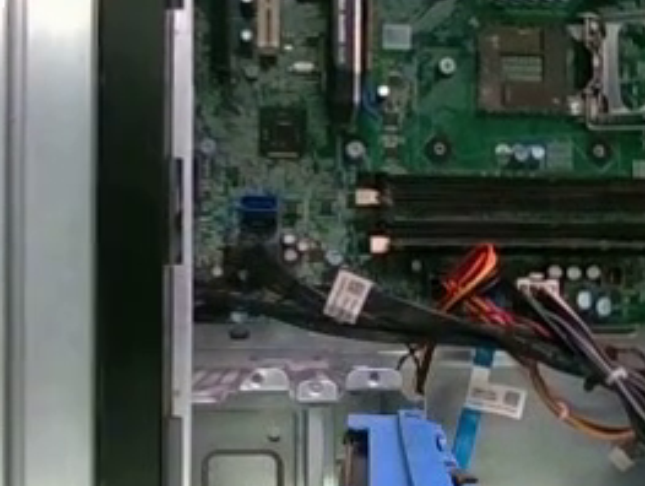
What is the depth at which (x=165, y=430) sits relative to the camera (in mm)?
282

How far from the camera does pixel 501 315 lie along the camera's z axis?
0.392 m

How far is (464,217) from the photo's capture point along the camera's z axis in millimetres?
437

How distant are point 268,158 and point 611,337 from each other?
0.589 ft

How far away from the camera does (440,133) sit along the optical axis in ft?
1.467

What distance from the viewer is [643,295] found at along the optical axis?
0.447 metres

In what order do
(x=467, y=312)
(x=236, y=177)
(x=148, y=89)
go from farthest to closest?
(x=236, y=177)
(x=467, y=312)
(x=148, y=89)

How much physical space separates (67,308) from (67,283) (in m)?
0.011

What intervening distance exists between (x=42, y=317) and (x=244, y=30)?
0.524 ft

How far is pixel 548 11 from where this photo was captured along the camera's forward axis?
1.483 feet

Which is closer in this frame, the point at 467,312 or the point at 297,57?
the point at 467,312

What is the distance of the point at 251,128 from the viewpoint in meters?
0.443

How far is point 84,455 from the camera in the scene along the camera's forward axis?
447 mm

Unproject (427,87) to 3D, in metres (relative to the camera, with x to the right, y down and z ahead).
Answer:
(0.048, -0.071, 0.448)

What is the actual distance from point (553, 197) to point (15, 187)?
246 mm

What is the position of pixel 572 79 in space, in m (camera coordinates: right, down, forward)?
(0.116, -0.075, 0.451)

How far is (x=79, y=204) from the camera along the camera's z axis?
455mm

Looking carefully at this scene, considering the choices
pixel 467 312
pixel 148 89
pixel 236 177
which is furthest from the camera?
pixel 236 177

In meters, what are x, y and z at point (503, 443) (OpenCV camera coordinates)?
(0.086, 0.095, 0.457)

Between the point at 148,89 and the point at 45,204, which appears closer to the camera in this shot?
the point at 148,89

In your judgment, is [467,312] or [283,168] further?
[283,168]

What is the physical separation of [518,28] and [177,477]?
0.887ft

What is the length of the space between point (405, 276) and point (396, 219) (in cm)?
2.6
